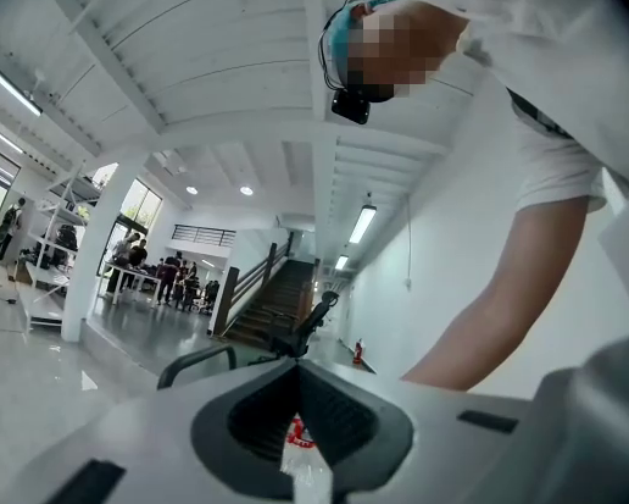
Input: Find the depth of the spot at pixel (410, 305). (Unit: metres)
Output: 1.88 m
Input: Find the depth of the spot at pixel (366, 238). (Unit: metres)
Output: 3.93 m
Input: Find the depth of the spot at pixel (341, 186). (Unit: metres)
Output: 2.60 m
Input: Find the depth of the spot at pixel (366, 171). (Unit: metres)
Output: 2.26 m
